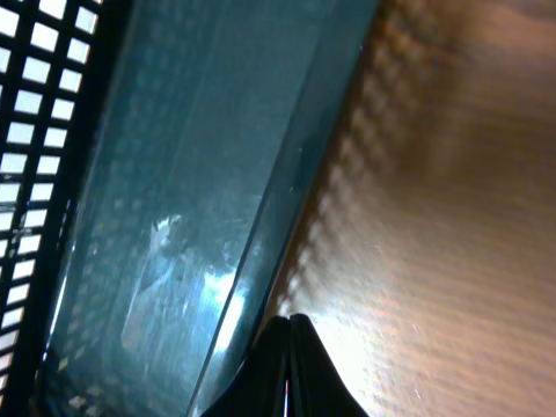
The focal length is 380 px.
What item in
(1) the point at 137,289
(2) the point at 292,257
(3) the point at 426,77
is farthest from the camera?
(1) the point at 137,289

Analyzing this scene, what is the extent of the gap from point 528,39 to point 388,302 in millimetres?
110

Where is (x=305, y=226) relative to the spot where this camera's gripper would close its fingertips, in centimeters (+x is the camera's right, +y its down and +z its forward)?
(1.0, -2.7, 6.3)

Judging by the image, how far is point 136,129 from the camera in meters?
0.177

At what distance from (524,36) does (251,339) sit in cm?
16.2

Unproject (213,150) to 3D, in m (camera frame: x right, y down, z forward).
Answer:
(-0.028, -0.026, 0.167)

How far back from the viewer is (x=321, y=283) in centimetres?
15.8

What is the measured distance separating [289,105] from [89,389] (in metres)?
0.179

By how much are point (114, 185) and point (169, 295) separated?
6.0 cm

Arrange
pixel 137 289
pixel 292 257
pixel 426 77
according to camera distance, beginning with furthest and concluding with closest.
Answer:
pixel 137 289
pixel 292 257
pixel 426 77

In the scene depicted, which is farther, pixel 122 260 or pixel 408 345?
pixel 122 260

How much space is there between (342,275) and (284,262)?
0.082 feet

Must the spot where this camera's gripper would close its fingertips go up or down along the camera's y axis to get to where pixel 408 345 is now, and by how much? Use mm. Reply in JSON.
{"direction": "down", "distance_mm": 21}

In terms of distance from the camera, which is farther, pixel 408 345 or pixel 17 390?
pixel 17 390

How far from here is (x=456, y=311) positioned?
14.5 centimetres

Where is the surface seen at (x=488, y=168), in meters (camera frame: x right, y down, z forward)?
(0.078, -0.015, 0.137)

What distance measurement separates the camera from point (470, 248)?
0.141 m

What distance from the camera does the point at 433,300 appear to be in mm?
147

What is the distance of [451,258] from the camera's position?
143 millimetres

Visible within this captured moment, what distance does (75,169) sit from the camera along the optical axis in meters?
0.184

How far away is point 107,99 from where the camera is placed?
0.181m

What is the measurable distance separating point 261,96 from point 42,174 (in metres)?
0.107

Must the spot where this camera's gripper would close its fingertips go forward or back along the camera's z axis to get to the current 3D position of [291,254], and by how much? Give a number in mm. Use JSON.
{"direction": "forward", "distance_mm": 66}

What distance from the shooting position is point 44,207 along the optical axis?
0.181m

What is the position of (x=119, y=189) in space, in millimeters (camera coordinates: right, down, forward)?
(-76, -9, 183)

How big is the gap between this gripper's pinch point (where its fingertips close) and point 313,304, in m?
0.067
